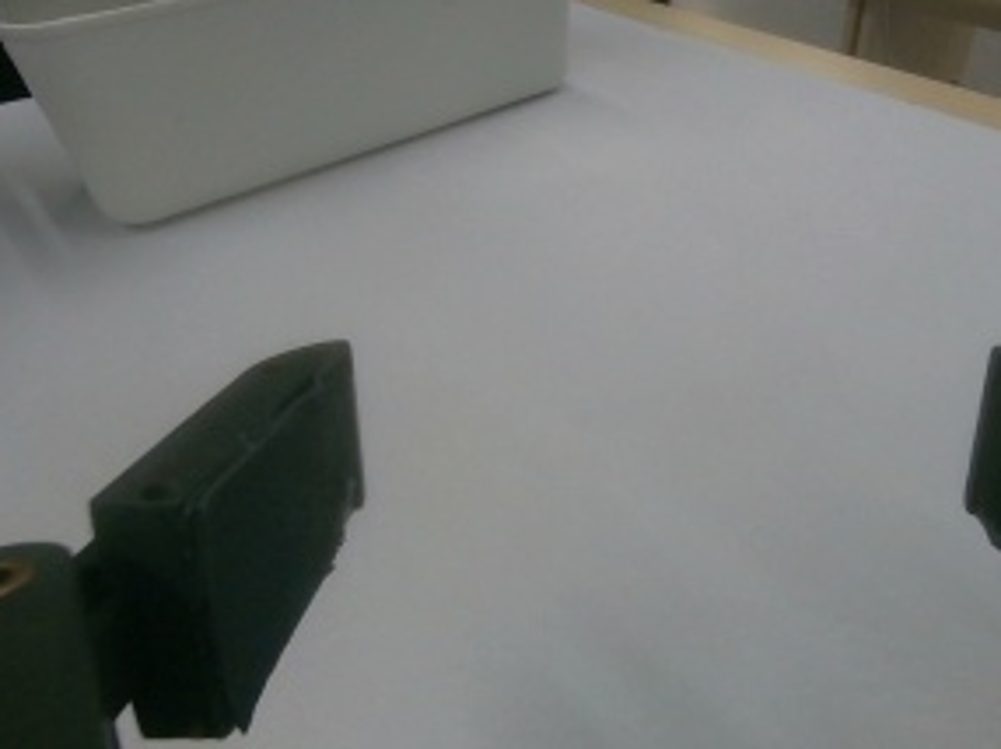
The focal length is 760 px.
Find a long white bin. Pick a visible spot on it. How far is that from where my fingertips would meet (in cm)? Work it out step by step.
Where the fingertips would meet: pixel (654, 372), depth ≈ 11.2 cm
Long white bin: pixel (236, 57), depth ≈ 33.7 cm
Forward = object depth - fingertip depth = 33.7 - 11.2 = 22.5 cm
Right of the fingertips ≈ -16.8 cm
Down from the fingertips ≈ -12.7 cm
Total distance = sqrt(forward^2 + right^2 + down^2) = sqrt(22.5^2 + (-16.8)^2 + (-12.7)^2) = 30.8 cm
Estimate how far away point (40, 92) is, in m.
0.315
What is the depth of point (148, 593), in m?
0.062
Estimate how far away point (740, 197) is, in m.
0.362
